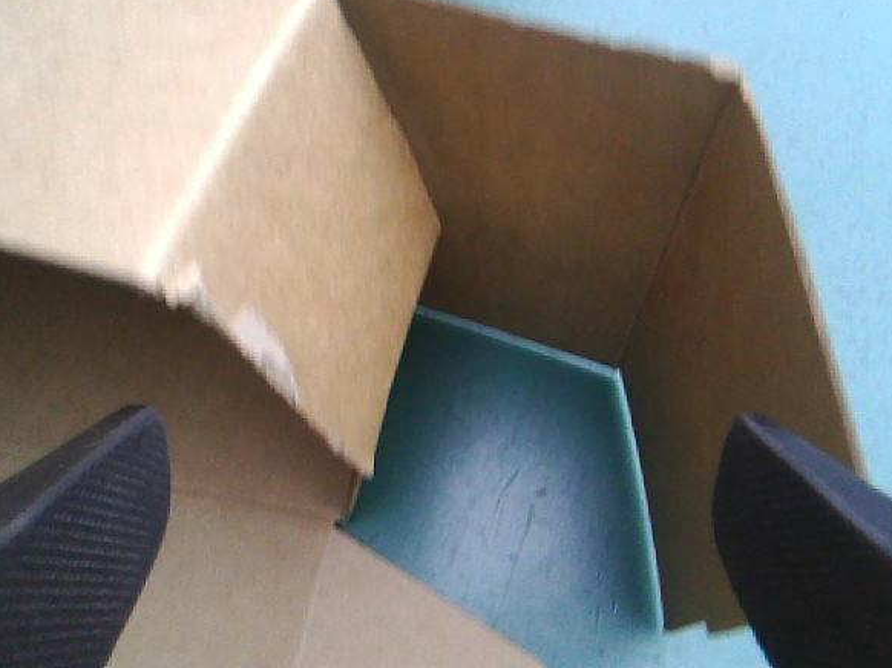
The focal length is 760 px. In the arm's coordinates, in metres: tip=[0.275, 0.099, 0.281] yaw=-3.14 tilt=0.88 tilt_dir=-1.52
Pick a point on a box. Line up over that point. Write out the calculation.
Box: at (213, 150)
Where the gripper would land: (461, 602)
Offset right in the picture ≈ -0.049 m
Offset up in the picture ≈ 0.065 m
Picture right, in the arm's axes = (cos(yaw), sin(yaw)) = (cos(-3.14), sin(-3.14)) = (-1.000, -0.002)
Picture up, in the arm's axes = (-sin(yaw), cos(yaw)) = (0.002, -1.000)
Move = offset right * picture right + offset up * picture up = -0.049 * (-1.000, -0.002) + 0.065 * (0.002, -1.000) = (0.049, -0.065) m
Target = tip + move = (0.275, 0.099) + (0.049, -0.065) = (0.324, 0.034) m
Length of the move = sqrt(0.049^2 + (-0.065)^2) = 0.081 m
Lined up before the move (within 0.02 m)? 0.081 >= 0.02, so no
